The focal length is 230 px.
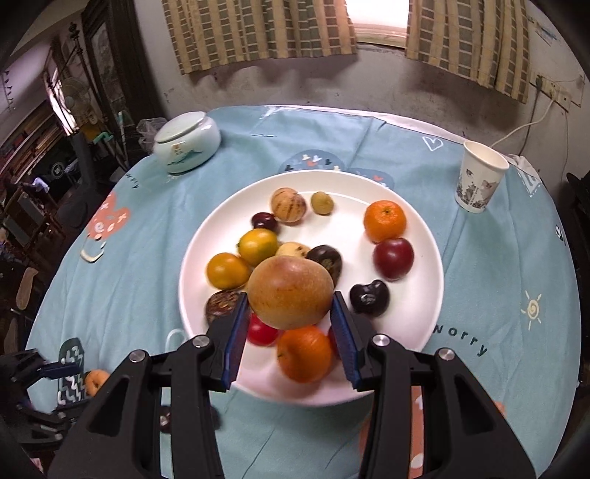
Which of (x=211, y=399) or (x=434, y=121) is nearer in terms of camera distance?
(x=211, y=399)

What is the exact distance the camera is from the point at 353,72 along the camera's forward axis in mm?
686

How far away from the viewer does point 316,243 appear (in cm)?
24.2

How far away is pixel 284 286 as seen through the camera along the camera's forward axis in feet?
0.330

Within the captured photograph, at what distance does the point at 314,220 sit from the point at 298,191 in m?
0.043

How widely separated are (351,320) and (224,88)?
1259 millimetres

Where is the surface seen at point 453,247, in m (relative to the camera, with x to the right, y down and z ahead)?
(0.187, 0.008, 0.214)

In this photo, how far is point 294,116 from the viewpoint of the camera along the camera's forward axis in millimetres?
433

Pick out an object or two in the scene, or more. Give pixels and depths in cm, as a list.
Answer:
- round tan fruit [290, 292]: 10.0 cm
- paper cup [479, 181]: 20.2 cm
- plate [424, 324]: 15.2 cm

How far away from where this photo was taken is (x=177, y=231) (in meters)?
0.283

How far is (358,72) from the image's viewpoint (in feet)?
2.219

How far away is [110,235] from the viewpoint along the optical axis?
12.10 inches

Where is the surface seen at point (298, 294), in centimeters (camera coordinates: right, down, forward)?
(0.3, 2.4, 10.0)

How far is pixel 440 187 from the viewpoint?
0.268 meters

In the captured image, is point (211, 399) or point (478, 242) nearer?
point (211, 399)

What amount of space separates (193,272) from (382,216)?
0.646 ft

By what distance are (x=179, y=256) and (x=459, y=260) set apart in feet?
1.096

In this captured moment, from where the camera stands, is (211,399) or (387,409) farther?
(211,399)
